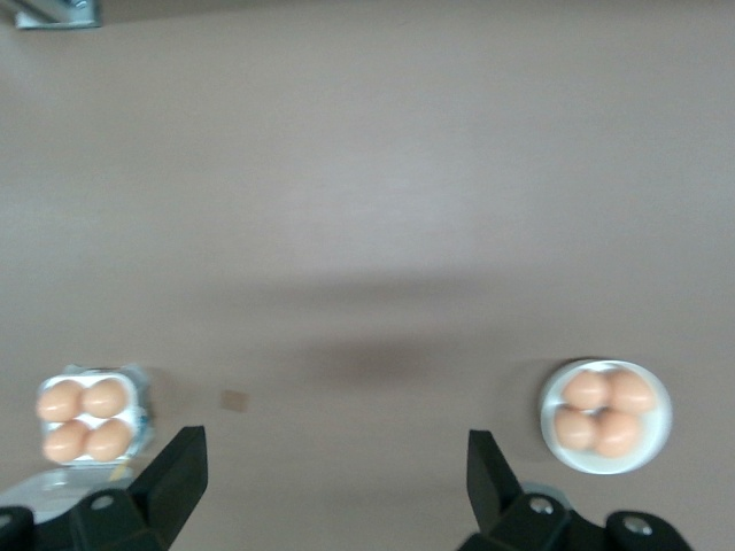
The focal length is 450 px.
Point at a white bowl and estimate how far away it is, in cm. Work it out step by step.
Pixel: (657, 421)
Edges: (605, 359), (605, 473)
Apparent span = 473 - 359 = 114 px
Real span ≈ 11.5 cm
Depth = focal length · real span / apparent span = 450 · 11.5 / 114 = 45.4 cm
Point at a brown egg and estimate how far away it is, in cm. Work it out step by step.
Pixel: (60, 404)
Edges: (38, 401), (79, 401)
Apparent span = 79 - 38 = 41 px
Real span ≈ 4.3 cm
Depth = focal length · real span / apparent span = 450 · 4.3 / 41 = 47.2 cm
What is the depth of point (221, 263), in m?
0.490
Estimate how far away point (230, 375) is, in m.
0.501
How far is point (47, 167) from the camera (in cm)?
48.9
